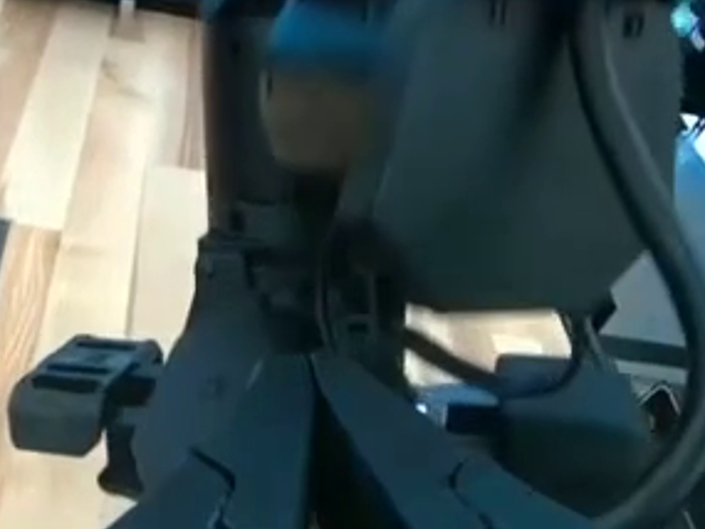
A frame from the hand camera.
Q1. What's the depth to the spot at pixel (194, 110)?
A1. 59.2 centimetres

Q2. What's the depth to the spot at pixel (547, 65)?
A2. 14.3 centimetres

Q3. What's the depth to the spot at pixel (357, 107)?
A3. 14.0 centimetres

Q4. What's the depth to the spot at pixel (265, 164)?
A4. 20.8 centimetres

